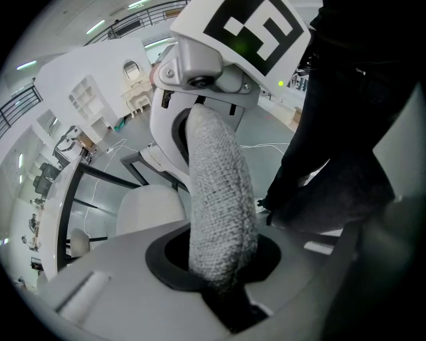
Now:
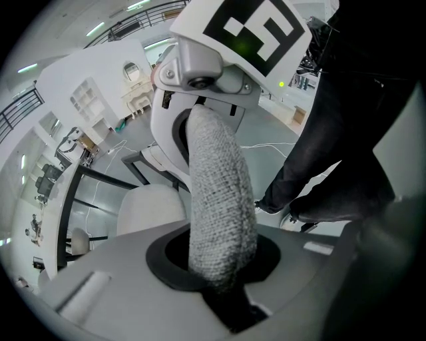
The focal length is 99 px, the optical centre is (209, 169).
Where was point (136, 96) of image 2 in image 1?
[136, 95]
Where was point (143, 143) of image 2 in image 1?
[142, 143]
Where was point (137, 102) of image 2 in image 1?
[137, 101]
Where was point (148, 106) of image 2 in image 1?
[147, 105]
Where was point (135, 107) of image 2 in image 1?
[135, 106]
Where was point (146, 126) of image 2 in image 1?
[146, 125]
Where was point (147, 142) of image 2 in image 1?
[146, 141]
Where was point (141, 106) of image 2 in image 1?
[141, 105]
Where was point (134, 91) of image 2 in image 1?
[134, 90]
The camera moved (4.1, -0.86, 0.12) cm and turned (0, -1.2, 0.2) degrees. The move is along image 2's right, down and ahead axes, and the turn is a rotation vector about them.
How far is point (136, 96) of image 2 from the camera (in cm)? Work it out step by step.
Match in image 1: (136, 95)
Lens distortion: too large to triangulate
Depth ≈ 210.4 cm
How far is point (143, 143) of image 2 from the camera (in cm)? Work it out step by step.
Match in image 1: (142, 143)
Lens distortion: too large to triangulate
Depth ≈ 155.3 cm
